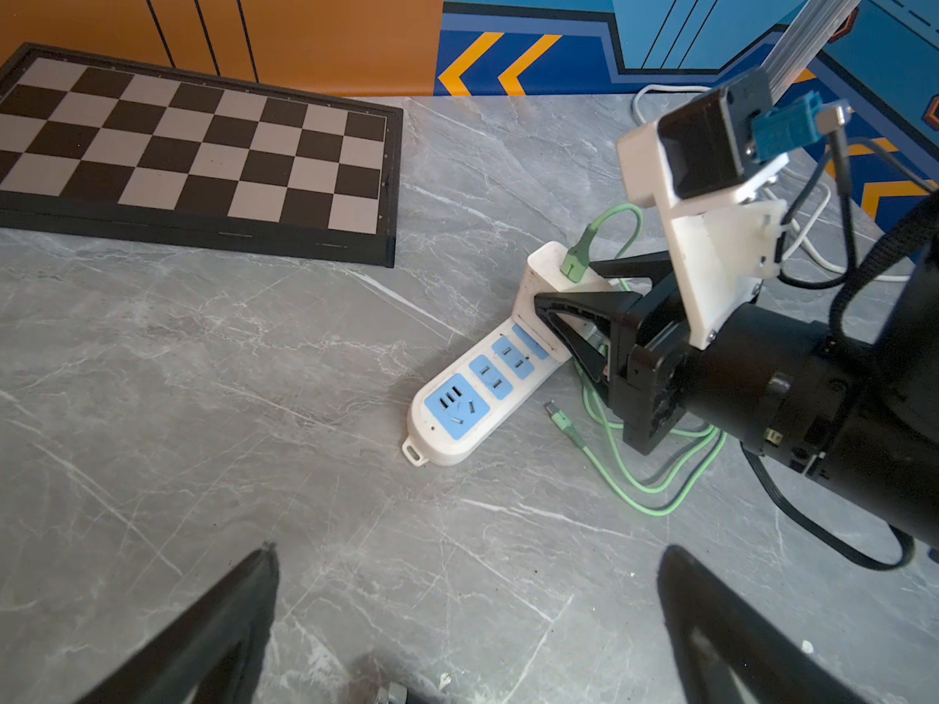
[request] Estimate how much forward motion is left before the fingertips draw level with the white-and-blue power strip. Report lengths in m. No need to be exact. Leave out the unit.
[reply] 0.16
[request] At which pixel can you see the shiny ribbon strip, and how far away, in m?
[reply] not visible
